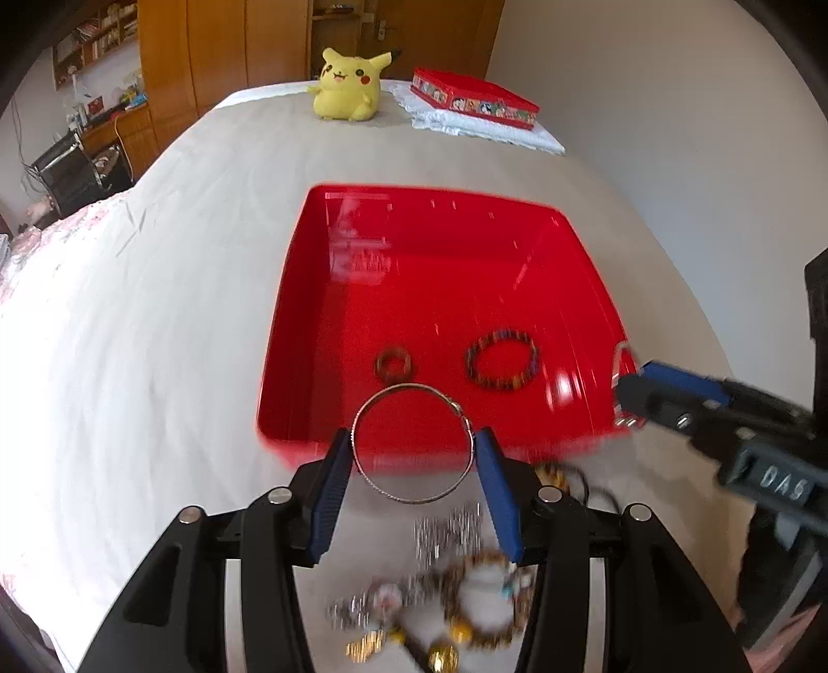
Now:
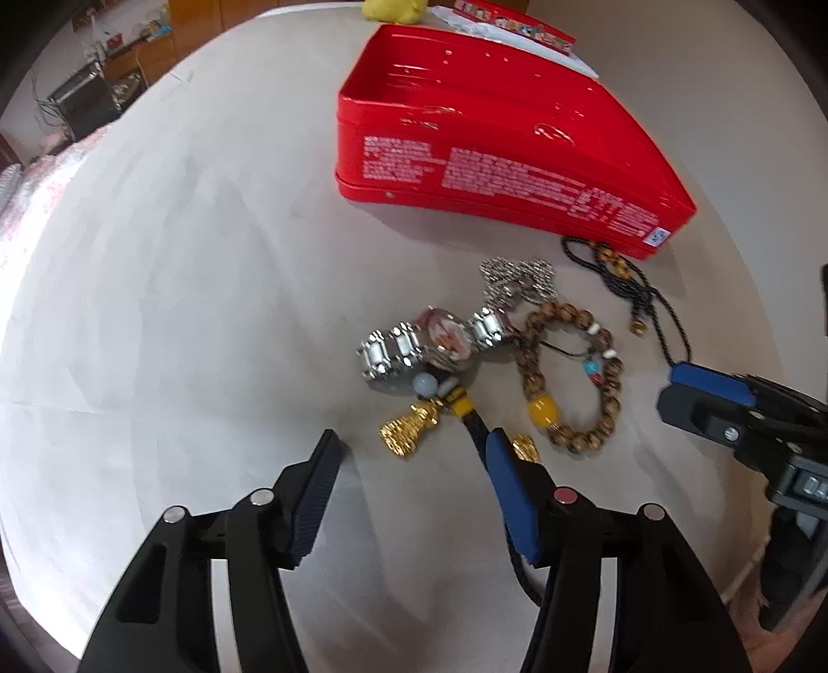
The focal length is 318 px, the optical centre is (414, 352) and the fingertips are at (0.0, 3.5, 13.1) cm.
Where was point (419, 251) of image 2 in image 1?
[361, 523]
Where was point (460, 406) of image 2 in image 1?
[398, 635]
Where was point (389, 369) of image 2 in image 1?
[345, 615]
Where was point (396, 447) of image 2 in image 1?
[354, 659]
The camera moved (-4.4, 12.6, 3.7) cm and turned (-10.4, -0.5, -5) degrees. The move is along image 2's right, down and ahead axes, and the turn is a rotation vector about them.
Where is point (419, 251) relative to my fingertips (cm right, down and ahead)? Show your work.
In image 1: (361, 523)
Lens distortion: too large to triangulate
Depth by eye ≈ 16.3 cm
Right of the camera ≈ 0.3 cm
Down from the camera ≈ -5.4 cm
Offset = (right, down, depth) - fingertips = (0.3, -5.4, 16.3) - (0.0, 3.5, 13.1) = (0.3, -8.9, 3.2) cm
If I closed now, would that point be between the fingertips? no
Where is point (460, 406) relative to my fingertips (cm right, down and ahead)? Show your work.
In image 1: (398, 635)
Lens distortion: too large to triangulate
Depth by eye ≈ 13.1 cm
Right of the camera = (x - centre x) × depth / focal length = (460 - 414) × 13.1 / 318 = 1.9 cm
Down from the camera = (y - centre y) × depth / focal length = (406 - 352) × 13.1 / 318 = 2.2 cm
Offset = (right, down, depth) - fingertips = (1.9, 2.2, 13.1) - (0.0, 3.5, 13.1) = (1.9, -1.3, 0.0) cm
If I closed now, would that point be between the fingertips? maybe
